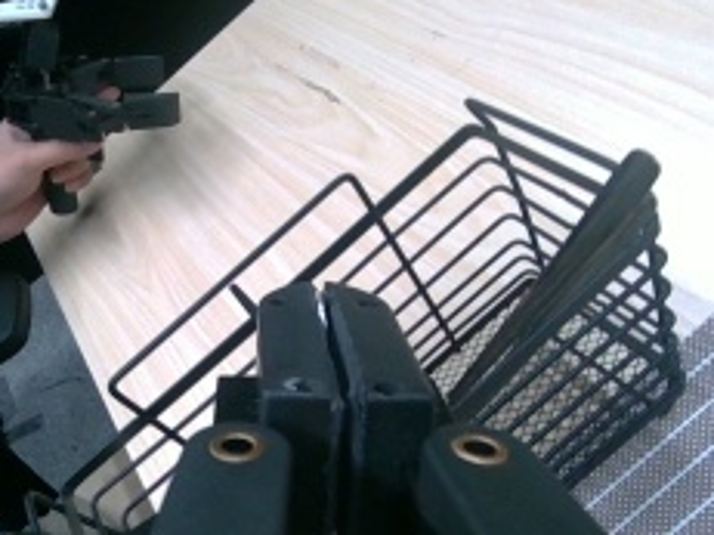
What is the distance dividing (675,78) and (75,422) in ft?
4.386

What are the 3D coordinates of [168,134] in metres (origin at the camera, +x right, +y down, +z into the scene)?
(-0.166, -0.117, 0.577)

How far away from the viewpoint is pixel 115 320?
1.525 ft

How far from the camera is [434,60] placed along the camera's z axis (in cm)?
48.5

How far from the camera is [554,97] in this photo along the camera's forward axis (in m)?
0.419

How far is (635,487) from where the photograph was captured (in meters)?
0.284

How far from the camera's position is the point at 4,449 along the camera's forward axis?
58.2 centimetres

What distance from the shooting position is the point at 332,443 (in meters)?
0.080

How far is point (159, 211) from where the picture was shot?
518 millimetres

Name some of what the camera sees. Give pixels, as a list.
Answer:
- basket (462,227)

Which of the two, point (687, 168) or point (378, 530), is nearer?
point (378, 530)

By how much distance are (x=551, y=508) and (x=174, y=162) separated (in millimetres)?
524

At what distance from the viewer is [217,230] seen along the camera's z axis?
18.70 inches

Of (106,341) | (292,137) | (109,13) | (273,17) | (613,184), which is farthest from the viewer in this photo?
(109,13)

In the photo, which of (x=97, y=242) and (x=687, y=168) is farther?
(x=97, y=242)

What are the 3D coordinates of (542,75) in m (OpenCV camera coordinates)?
(0.110, -0.116, 0.434)

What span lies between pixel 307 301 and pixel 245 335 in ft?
0.414

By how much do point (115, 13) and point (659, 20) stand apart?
981 mm
